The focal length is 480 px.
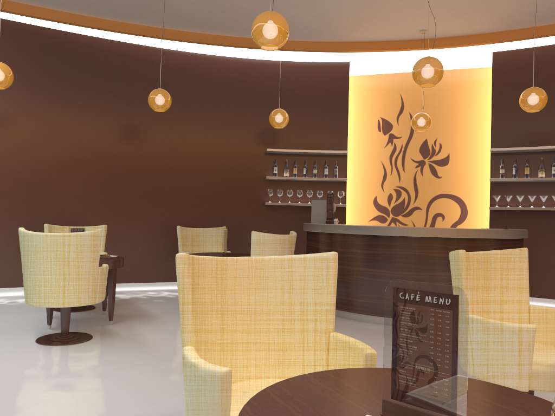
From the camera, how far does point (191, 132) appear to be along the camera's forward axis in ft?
25.4

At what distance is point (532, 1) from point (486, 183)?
2.95 metres

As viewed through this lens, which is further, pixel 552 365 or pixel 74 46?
pixel 74 46

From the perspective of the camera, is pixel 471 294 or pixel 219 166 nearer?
pixel 471 294

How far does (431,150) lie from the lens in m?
8.34

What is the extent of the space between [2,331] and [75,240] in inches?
55.5

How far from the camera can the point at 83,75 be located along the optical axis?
7109 millimetres

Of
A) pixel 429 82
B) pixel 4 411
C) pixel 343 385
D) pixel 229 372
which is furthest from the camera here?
pixel 429 82

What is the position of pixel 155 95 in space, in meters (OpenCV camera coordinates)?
(-1.54, -1.41, 6.04)

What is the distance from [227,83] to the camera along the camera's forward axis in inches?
312

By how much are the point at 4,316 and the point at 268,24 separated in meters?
4.23

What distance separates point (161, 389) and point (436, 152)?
6.57 meters

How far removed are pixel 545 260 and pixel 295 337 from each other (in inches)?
243

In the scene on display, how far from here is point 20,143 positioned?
6.70 meters

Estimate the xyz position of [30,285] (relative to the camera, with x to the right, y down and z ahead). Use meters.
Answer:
(-2.11, 0.67, 4.11)

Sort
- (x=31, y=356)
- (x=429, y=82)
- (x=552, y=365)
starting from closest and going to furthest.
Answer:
(x=552, y=365) < (x=31, y=356) < (x=429, y=82)

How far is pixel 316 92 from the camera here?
26.4 ft

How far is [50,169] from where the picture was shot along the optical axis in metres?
6.89

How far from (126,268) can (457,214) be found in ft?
18.1

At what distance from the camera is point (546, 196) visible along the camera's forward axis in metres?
6.84

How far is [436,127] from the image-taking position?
8324 mm

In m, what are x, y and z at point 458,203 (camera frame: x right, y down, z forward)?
(3.09, -0.08, 8.18)

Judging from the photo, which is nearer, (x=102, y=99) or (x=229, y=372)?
(x=229, y=372)
